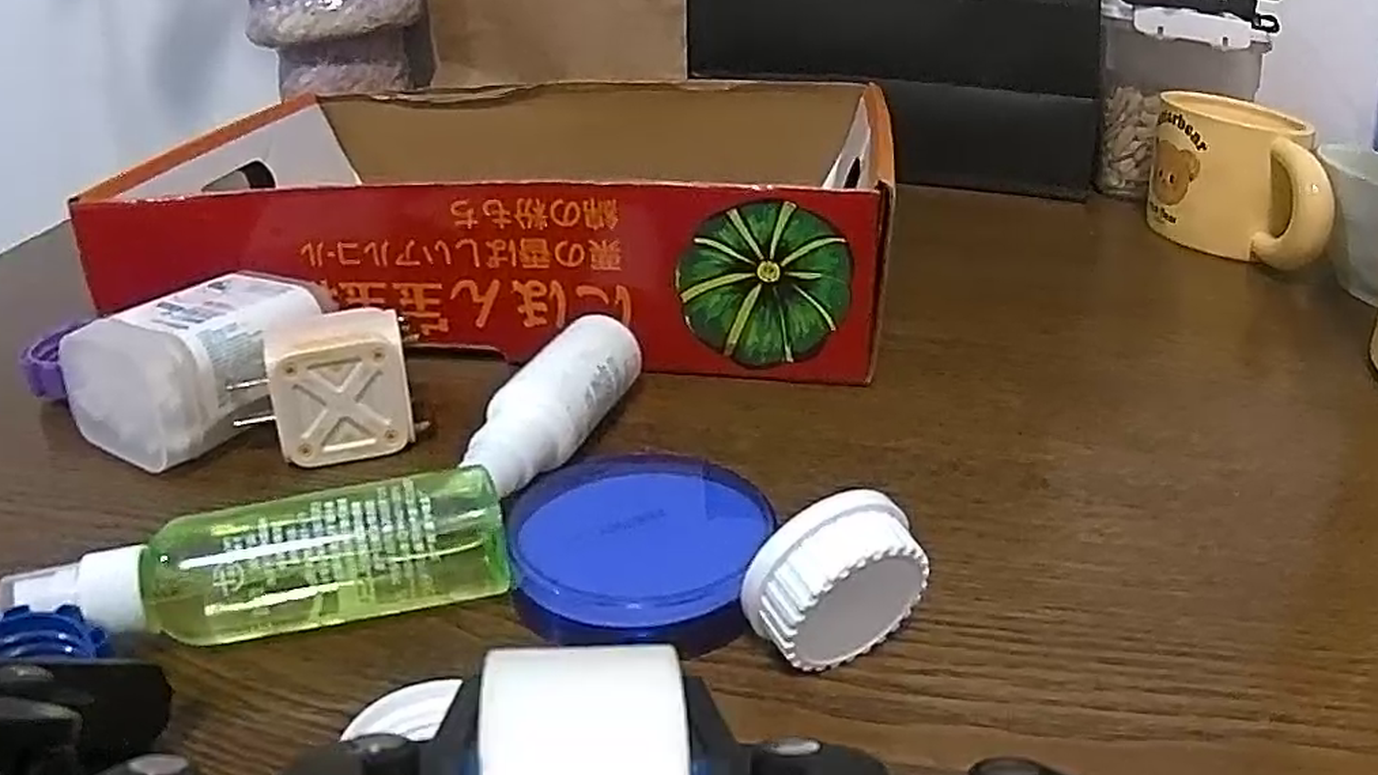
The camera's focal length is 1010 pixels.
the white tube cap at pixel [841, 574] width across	3.9 centimetres
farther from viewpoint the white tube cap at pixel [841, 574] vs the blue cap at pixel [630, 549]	the blue cap
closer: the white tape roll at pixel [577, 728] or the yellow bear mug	the white tape roll
